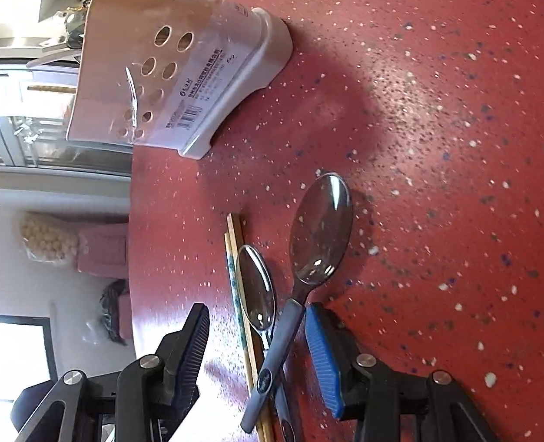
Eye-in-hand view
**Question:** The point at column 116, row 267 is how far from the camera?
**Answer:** 135.3 cm.

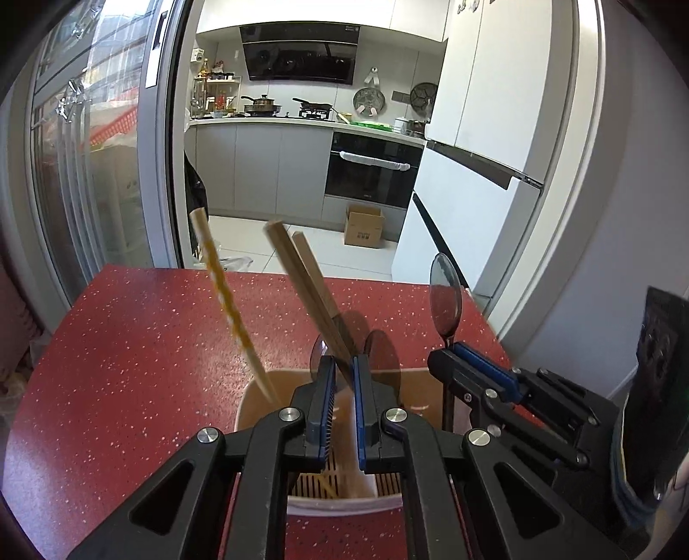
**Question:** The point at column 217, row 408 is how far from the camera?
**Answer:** 24.0 cm.

